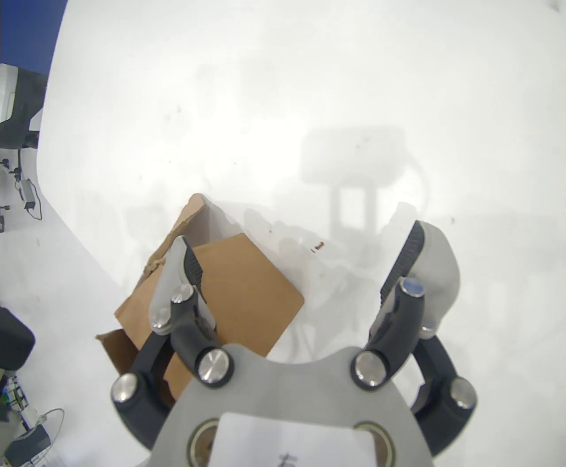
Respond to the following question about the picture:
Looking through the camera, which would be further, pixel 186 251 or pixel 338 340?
pixel 338 340

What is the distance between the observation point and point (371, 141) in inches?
5.56

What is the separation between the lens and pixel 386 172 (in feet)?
0.46

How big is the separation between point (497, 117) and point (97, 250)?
16.80 inches

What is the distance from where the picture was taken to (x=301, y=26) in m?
0.15

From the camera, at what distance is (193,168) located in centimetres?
19.5

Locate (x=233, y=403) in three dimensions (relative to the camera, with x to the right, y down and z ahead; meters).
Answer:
(-0.015, 0.044, 0.050)

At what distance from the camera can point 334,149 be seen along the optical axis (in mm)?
150

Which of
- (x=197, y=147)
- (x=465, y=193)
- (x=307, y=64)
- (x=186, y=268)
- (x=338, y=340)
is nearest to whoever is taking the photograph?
(x=186, y=268)

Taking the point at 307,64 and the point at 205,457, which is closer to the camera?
the point at 205,457

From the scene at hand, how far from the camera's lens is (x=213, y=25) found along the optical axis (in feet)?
0.55

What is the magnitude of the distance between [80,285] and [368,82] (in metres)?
0.46

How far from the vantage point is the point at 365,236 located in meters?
0.15

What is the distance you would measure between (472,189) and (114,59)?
36.1 cm

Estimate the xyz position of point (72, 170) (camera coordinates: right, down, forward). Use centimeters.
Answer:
(-30.6, -7.7, 27.0)

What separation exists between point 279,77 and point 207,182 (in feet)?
0.34

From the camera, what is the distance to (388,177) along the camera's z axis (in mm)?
141

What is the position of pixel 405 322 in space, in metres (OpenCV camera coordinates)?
(0.034, 0.029, 0.064)

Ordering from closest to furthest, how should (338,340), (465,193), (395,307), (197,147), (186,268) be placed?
(395,307) → (186,268) → (465,193) → (338,340) → (197,147)

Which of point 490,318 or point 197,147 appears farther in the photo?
point 197,147

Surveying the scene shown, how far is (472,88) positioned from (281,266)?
0.17m

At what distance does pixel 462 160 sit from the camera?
12.6 centimetres

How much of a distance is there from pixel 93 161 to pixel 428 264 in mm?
361
